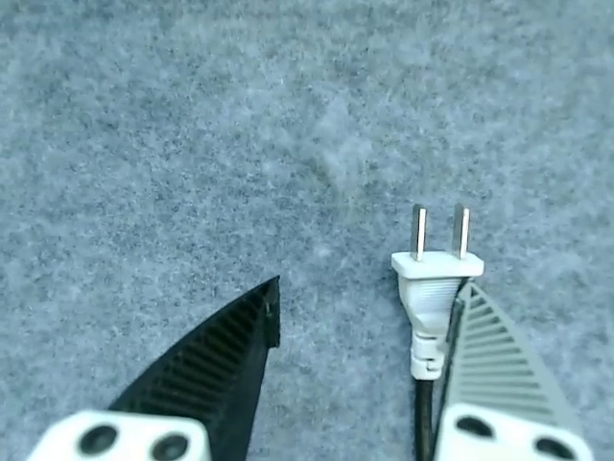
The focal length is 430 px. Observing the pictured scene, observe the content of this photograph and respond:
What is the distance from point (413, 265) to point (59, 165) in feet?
0.41

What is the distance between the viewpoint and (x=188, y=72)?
0.450 ft

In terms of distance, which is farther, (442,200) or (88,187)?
(88,187)

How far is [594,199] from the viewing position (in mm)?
117

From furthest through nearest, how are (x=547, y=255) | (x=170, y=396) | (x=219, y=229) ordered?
(x=219, y=229)
(x=547, y=255)
(x=170, y=396)

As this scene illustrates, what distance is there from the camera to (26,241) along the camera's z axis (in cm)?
15.9

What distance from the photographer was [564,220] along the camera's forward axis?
0.12 metres

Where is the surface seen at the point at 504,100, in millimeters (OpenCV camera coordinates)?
(54, -36, 119)

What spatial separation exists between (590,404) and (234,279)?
113mm

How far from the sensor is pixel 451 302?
123 millimetres

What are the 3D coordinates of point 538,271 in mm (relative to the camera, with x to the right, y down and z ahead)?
(65, 11, 123)

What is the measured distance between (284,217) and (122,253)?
0.06m

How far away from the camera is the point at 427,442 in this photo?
13.4 centimetres

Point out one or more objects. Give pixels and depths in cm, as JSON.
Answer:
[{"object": "white two-prong plug", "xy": [434, 279], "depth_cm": 12.2}]

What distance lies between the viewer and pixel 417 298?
0.12 m

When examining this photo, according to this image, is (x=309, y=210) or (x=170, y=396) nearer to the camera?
(x=170, y=396)

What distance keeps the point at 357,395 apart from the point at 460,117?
90 millimetres

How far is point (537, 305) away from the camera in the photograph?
12.4 centimetres
